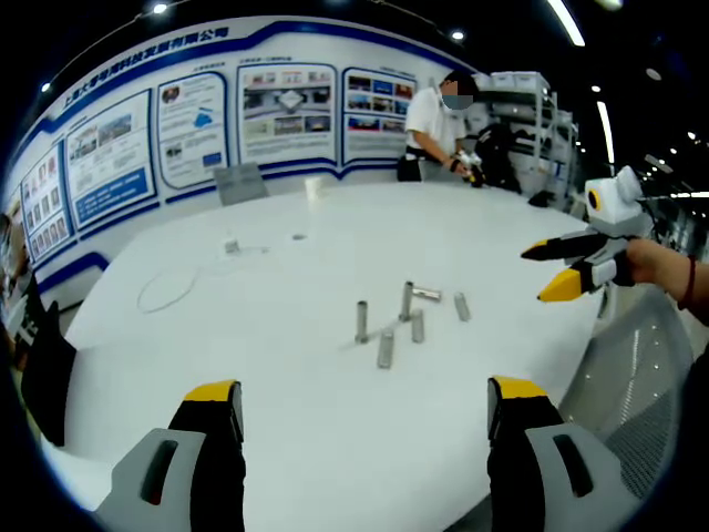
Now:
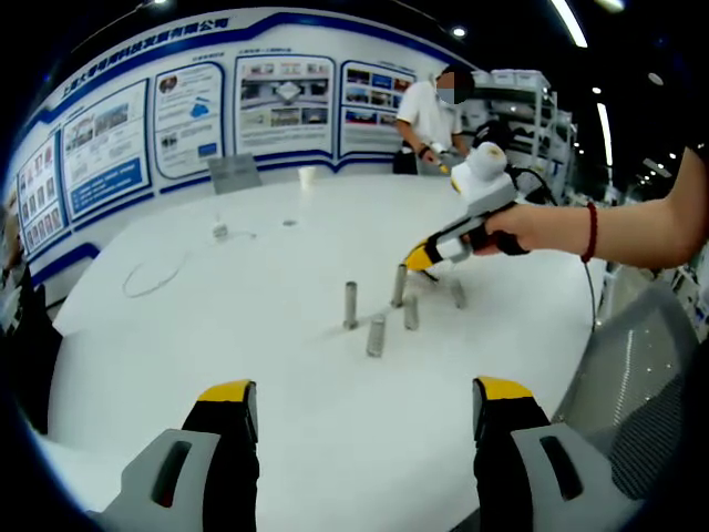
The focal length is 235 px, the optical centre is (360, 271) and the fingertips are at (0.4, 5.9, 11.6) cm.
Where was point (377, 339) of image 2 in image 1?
[386, 352]
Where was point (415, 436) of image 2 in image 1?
[426, 439]
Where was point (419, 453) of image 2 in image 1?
[431, 455]
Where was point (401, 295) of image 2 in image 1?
[408, 309]
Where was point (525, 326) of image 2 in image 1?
[527, 333]
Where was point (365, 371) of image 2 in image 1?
[375, 383]
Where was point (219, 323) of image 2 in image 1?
[236, 339]
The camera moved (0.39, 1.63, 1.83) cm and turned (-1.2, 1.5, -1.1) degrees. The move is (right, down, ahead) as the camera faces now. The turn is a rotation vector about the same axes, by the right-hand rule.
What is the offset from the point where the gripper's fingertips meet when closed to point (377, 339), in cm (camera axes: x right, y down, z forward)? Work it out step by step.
In image 1: (386, 352)
Lens distortion: small
Corrected for the turn = (386, 352) rotated by (1.2, -1.5, 1.1) degrees = (378, 347)
Disparity in y = 347 - 339 = 8 px, too small to triangulate
Estimated depth ~ 24.4 cm
Right of the camera ~ 1.8 cm
Down from the camera ~ 7.3 cm
Offset = (right, down, depth) - fingertips = (1.8, 7.3, 24.4) - (0.4, 5.9, 11.6) = (1.4, 1.4, 12.8) cm
Between the fingers? no
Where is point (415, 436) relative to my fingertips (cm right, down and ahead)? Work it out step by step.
In image 1: (426, 439)
Lens distortion: too large to triangulate
Estimated depth ~ 15.4 cm
Right of the camera ~ 4.5 cm
Down from the camera ~ 13.4 cm
Offset = (right, down, depth) - fingertips = (4.5, 13.4, 15.4) - (0.4, 5.9, 11.6) = (4.1, 7.5, 3.8) cm
Between the fingers? no
